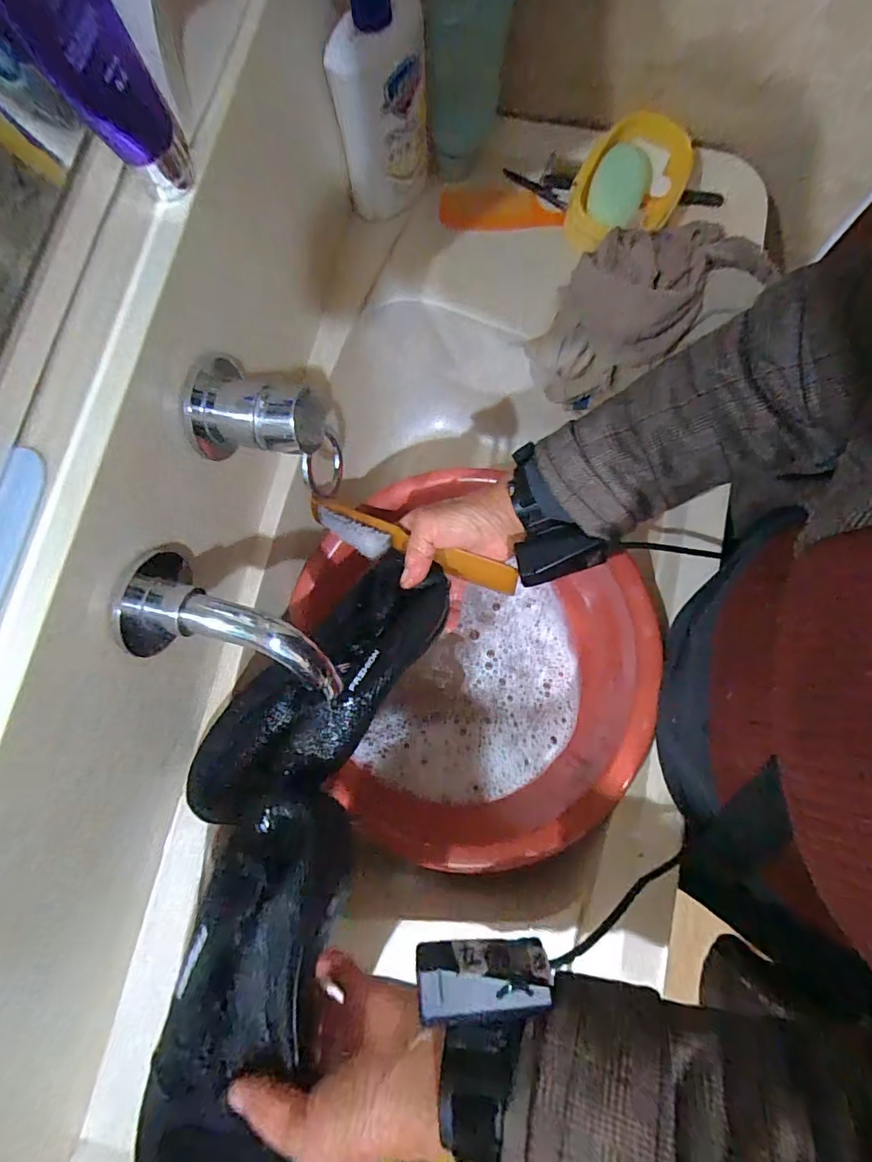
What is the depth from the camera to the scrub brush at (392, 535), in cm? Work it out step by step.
Edge pixels: (314, 517), (517, 589)
Real size parallel to the image plane: about 19.6 cm
Size in the image = sqrt((517 - 314)^2 + (589 - 517)^2) = 215 px
Focal length: about 510 px
Distance = focal length * real size / size in the image = 510 * 19.6 / 215 = 46.5 cm
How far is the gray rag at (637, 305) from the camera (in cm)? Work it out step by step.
Edge pixels: (542, 392), (752, 241)
Real size parallel to the image plane: about 24.3 cm
Size in the image = sqrt((752 - 542)^2 + (392 - 241)^2) = 259 px
Distance = focal length * real size / size in the image = 510 * 24.3 / 259 = 47.8 cm
